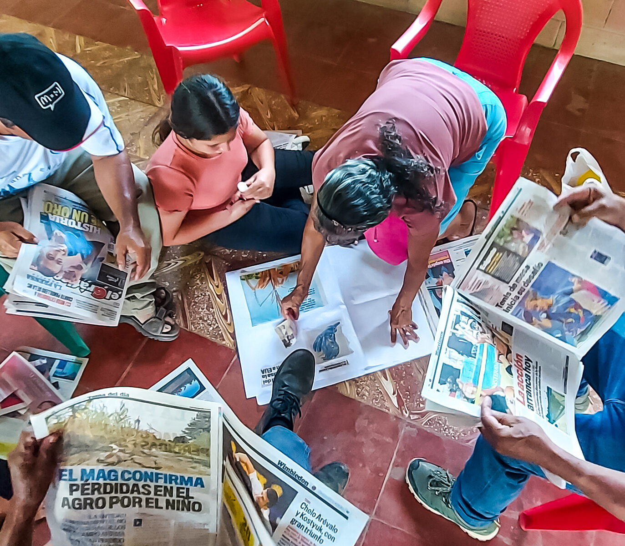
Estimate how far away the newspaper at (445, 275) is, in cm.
130.0
